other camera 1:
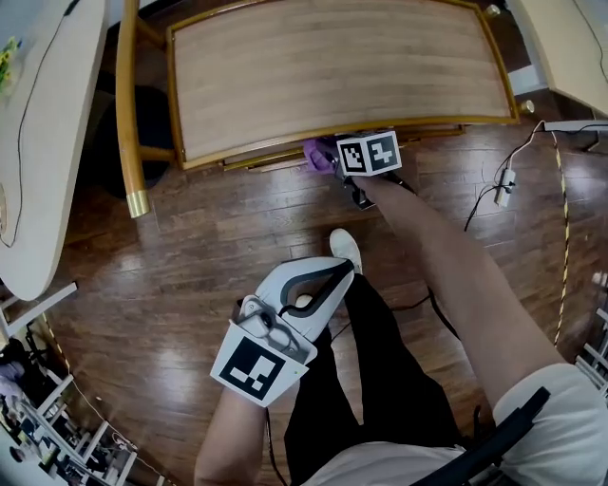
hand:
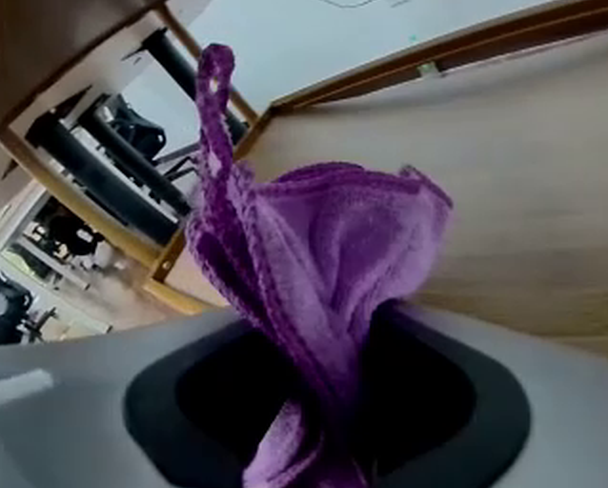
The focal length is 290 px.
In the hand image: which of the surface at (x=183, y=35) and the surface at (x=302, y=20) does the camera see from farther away the surface at (x=302, y=20)
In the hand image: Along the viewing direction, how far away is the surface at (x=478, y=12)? 643 mm
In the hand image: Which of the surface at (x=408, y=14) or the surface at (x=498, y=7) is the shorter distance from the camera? the surface at (x=498, y=7)
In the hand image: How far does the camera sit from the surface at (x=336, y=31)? 939 mm
